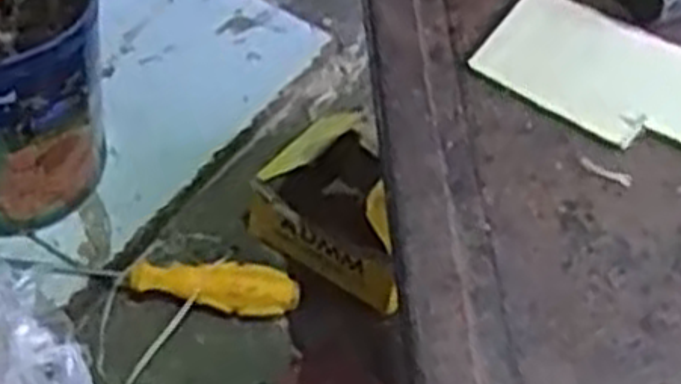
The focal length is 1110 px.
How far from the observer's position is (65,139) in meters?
0.673

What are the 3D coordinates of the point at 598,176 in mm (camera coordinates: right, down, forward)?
(110, -6, 493)

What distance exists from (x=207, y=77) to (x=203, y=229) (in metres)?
0.139

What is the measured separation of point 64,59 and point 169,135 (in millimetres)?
173

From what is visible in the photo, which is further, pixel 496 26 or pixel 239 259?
pixel 239 259

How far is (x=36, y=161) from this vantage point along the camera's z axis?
671 mm

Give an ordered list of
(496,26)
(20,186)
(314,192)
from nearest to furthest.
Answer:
1. (496,26)
2. (20,186)
3. (314,192)

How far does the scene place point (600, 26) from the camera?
1.835ft

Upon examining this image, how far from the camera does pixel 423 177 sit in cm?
48.1

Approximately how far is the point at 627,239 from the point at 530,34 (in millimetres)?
126

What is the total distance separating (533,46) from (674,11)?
7.3 cm

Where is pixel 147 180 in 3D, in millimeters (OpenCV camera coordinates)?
(-135, -8, 768)

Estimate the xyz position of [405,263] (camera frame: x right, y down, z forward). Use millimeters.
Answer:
(26, 29, 449)

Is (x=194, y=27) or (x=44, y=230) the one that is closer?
(x=44, y=230)

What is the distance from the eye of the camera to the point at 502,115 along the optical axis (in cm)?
51.3

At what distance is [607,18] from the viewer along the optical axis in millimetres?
565

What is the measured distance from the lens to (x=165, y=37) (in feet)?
2.792

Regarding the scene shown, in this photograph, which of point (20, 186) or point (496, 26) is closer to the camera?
point (496, 26)

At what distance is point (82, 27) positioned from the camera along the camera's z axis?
0.622 metres

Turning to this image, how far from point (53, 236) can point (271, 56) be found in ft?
0.767

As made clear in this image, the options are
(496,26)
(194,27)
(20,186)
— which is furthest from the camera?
(194,27)

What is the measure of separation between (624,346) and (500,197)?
83mm

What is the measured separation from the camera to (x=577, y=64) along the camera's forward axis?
21.05 inches
